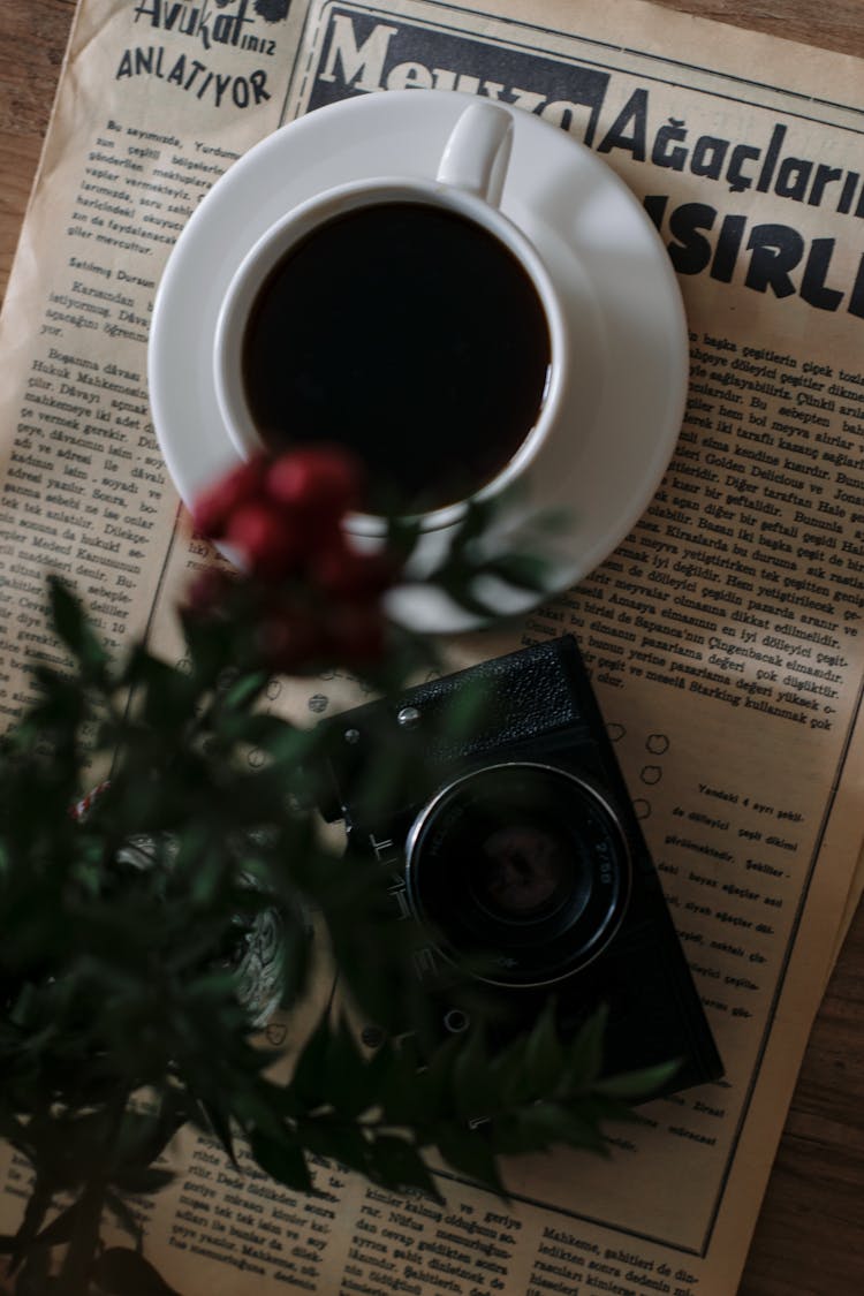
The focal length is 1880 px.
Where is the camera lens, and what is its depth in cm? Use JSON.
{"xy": [518, 871], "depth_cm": 50.2}
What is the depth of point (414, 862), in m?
0.488
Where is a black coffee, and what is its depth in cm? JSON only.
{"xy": [401, 350], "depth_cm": 49.8}
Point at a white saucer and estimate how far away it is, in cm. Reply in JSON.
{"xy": [569, 247], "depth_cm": 50.8}
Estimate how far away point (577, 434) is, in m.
0.505
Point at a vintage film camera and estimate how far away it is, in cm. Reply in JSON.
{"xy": [520, 857], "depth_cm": 50.2}
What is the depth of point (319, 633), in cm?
31.9
